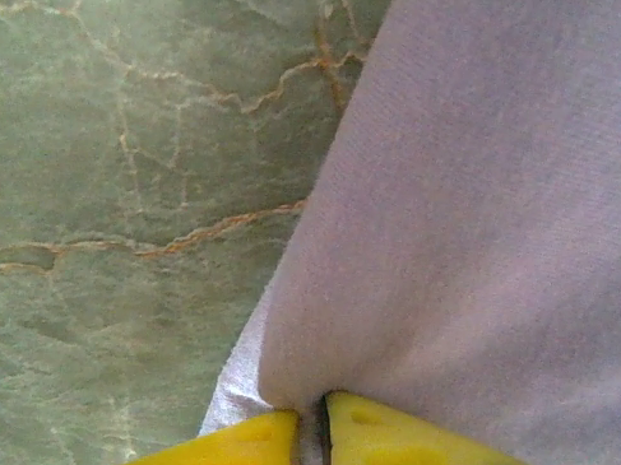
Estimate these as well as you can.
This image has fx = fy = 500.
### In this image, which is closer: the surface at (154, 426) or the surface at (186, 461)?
the surface at (186, 461)

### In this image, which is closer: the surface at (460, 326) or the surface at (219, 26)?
the surface at (219, 26)

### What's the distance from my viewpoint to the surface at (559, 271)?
about 8.7 cm

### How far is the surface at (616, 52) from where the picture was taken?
about 7.4 cm

